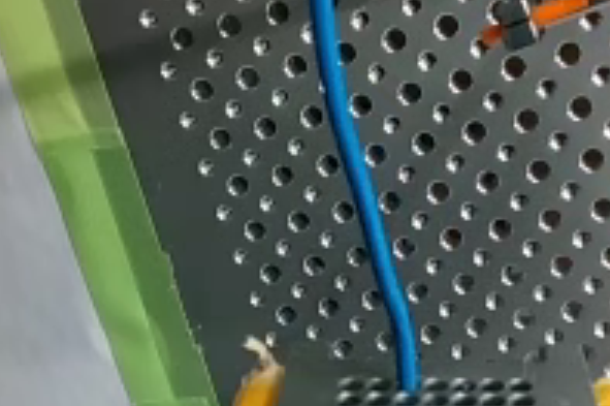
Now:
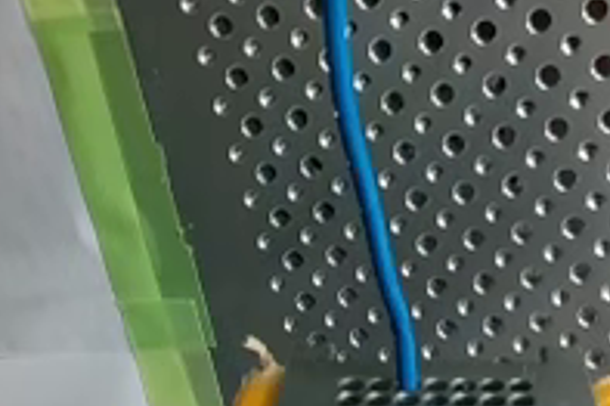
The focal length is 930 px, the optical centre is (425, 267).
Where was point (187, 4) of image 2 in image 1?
[186, 120]
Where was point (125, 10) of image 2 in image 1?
[126, 128]
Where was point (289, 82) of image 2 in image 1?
[288, 187]
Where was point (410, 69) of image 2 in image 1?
[404, 170]
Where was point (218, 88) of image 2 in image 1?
[220, 196]
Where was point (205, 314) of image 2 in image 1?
out of view
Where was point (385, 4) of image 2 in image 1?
[377, 111]
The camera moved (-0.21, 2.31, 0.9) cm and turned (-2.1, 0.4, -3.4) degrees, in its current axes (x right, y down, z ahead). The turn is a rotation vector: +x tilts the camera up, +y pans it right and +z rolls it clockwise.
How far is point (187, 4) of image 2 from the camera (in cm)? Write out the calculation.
In image 1: (186, 120)
Lens distortion: small
With the camera's turn undone = (186, 120) rotated by (2.1, -0.4, 3.4) degrees = (188, 70)
Shift in y = 70 - 4 = 66 px
Pixels from centre = 70 - 267 = -197 px
Depth = (focal length * move down - pixels from centre * move ahead) / shift = (930 * 2.31 - (-197) * 0.9) / 66 = (2148.3 - (-177.3)) / 66 = 2325.6 / 66 = 35.2 cm
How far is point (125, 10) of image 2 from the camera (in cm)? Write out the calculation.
In image 1: (126, 128)
Lens distortion: small
With the camera's turn undone = (126, 128) rotated by (2.1, -0.4, 3.4) degrees = (127, 75)
Shift in y = 75 - 10 = 65 px
Pixels from centre = 75 - 267 = -192 px
Depth = (focal length * move down - pixels from centre * move ahead) / shift = (930 * 2.31 - (-192) * 0.9) / 65 = (2148.3 - (-172.8)) / 65 = 2321.1 / 65 = 35.7 cm
